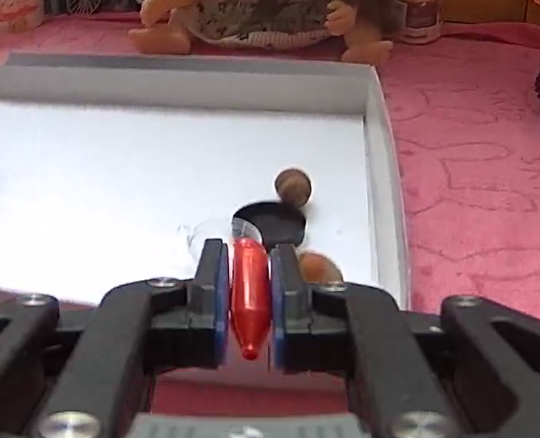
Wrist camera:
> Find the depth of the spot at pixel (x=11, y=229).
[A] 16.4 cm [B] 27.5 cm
B
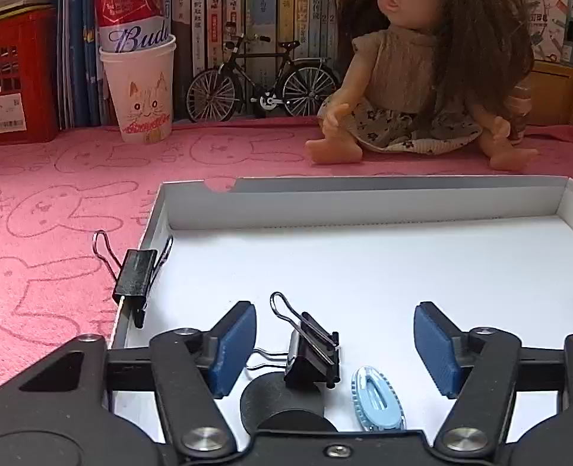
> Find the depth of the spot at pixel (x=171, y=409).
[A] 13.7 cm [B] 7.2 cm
B
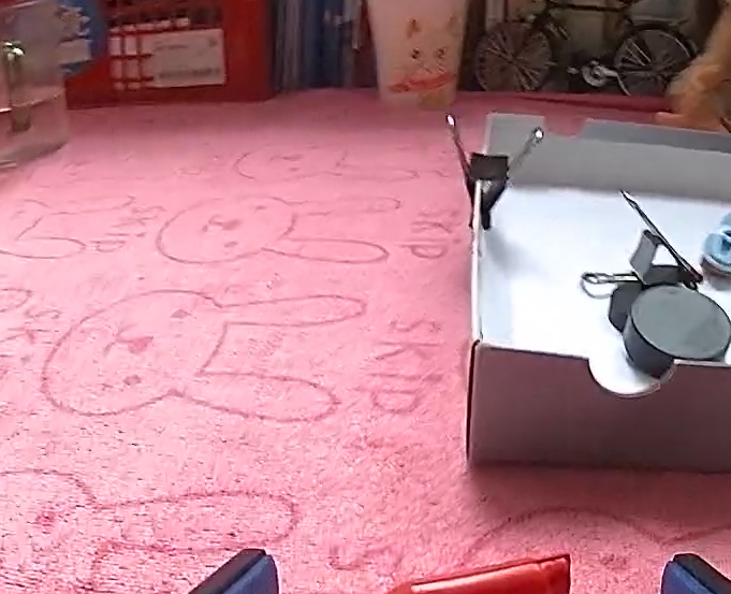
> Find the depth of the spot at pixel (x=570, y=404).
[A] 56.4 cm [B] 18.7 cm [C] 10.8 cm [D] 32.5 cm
B
